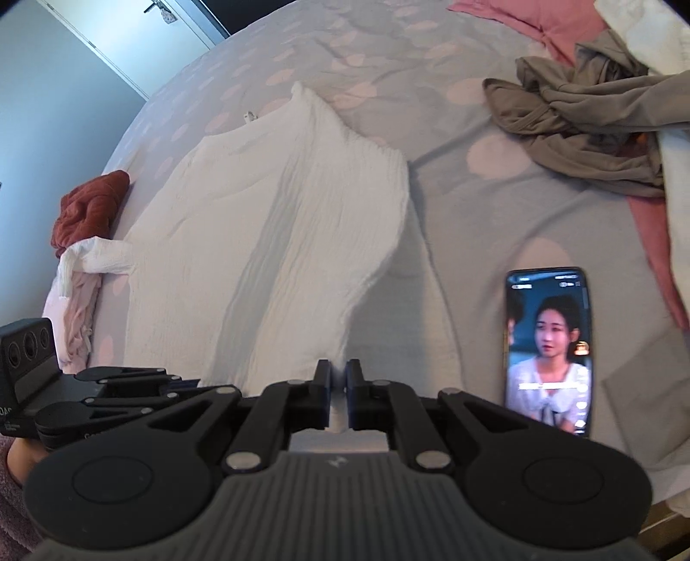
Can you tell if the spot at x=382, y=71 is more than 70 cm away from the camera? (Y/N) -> N
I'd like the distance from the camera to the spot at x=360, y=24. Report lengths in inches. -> 22.9 in, roughly.
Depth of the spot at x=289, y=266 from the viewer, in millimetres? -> Approximately 317 mm.
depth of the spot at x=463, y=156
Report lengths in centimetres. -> About 30.9 cm.
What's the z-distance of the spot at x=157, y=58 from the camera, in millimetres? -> About 1819 mm from the camera.
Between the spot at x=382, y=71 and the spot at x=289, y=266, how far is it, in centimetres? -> Estimated: 37.7 cm.
